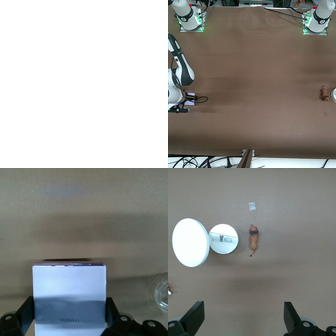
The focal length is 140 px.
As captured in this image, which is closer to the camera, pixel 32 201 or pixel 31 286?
pixel 32 201

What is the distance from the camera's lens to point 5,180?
0.130m

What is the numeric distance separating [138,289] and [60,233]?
0.407 ft

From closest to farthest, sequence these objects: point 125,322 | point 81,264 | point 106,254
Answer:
point 125,322, point 81,264, point 106,254

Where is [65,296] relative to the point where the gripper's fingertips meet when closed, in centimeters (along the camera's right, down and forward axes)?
(-0.3, -1.6, -2.9)

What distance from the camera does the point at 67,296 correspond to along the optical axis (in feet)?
0.440

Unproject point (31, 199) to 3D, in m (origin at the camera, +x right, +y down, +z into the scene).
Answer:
(-0.054, -0.053, 0.137)

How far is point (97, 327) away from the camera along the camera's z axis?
13.6cm

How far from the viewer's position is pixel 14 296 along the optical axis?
0.545 ft

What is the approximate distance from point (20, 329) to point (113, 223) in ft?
0.427

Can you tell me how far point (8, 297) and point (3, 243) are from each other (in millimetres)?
70

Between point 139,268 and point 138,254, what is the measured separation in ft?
0.063

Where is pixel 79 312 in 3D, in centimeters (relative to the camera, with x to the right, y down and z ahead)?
(-0.4, 6.1, 13.5)

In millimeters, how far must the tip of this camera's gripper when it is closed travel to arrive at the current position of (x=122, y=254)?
84

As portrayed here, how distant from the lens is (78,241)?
15.4 centimetres

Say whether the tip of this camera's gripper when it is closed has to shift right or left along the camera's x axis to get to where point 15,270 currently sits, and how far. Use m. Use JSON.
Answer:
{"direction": "left", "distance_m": 0.065}

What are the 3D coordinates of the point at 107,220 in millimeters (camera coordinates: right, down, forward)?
(26, -35, 151)

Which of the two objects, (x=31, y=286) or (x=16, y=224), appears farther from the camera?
(x=31, y=286)

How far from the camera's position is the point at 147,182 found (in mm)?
144

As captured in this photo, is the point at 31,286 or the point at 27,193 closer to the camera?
the point at 27,193

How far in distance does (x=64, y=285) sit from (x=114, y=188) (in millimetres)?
113

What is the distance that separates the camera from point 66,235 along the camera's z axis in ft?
0.496

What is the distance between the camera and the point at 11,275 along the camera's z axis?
15.8 cm

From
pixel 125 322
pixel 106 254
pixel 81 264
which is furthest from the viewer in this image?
pixel 106 254

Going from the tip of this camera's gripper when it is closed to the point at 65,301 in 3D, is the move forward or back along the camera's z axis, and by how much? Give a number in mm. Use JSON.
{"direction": "back", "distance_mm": 29}

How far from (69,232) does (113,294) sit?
0.332ft

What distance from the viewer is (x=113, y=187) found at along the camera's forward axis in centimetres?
14.2
